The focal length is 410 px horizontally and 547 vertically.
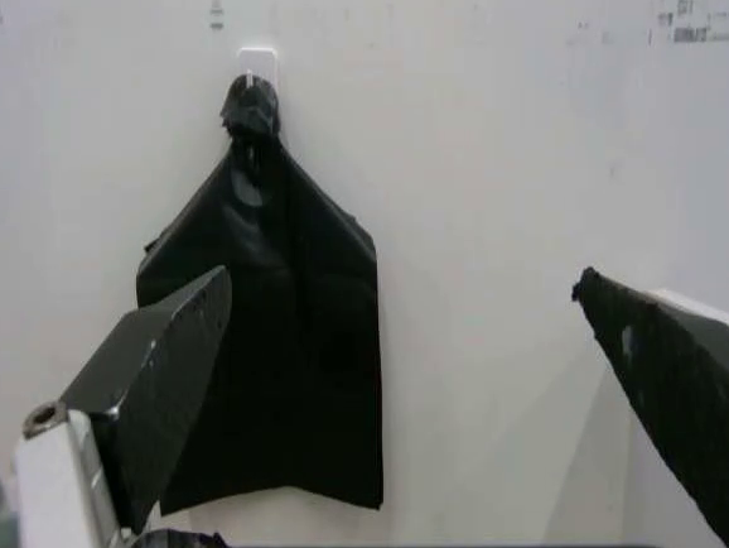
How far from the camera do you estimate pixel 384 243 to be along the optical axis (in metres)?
0.533

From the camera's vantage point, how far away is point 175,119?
0.517 metres

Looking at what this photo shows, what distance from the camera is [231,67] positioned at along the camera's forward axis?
50.8cm

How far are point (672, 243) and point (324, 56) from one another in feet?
1.571

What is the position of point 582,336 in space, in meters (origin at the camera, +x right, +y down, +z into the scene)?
(0.289, 0.062, 0.544)

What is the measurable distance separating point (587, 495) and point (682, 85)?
421 mm

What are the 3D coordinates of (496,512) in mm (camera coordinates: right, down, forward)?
(187, 252, 579)

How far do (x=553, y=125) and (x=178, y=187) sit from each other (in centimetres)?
48.1

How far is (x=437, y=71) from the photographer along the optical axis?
506 mm

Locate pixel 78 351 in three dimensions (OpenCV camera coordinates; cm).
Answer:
(-39.4, 8.0, 55.5)

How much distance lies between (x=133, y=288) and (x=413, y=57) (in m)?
0.431

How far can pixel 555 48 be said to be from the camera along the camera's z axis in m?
0.500

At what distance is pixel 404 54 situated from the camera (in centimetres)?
50.3

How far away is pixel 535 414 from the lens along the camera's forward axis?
55.9 centimetres

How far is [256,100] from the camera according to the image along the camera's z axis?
471mm

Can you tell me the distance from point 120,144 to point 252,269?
0.215 metres

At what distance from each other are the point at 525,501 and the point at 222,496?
1.377 feet

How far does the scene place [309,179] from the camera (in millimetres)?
496
